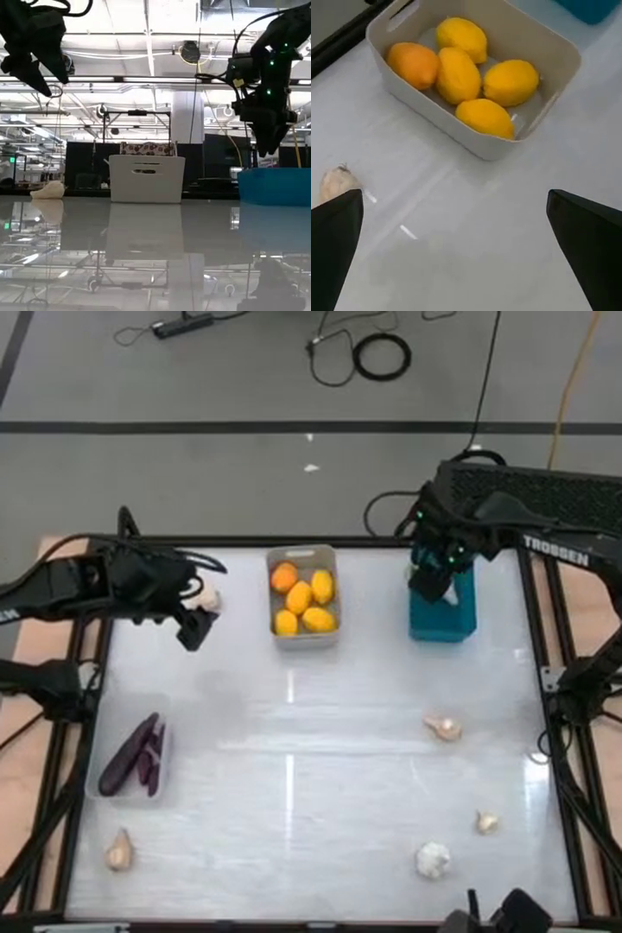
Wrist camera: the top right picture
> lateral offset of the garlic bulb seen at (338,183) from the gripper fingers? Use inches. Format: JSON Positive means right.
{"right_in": -4.0}
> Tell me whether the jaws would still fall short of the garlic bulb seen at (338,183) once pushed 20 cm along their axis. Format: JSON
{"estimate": false}
